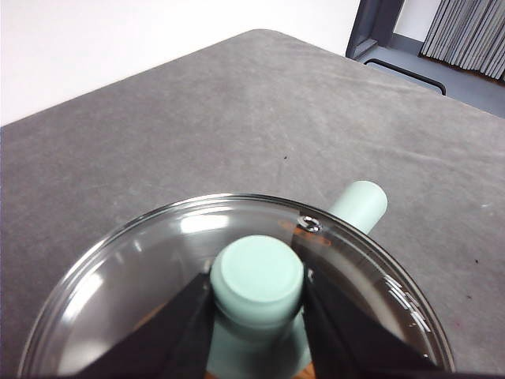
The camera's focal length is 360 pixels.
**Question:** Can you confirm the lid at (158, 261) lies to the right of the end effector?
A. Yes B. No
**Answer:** B. No

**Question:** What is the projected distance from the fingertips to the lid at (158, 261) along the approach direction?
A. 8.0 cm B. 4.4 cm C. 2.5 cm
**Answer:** B. 4.4 cm

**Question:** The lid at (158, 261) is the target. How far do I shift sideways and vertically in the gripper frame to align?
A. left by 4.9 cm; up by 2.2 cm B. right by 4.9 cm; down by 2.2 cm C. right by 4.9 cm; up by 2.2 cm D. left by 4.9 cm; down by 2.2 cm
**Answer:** D. left by 4.9 cm; down by 2.2 cm

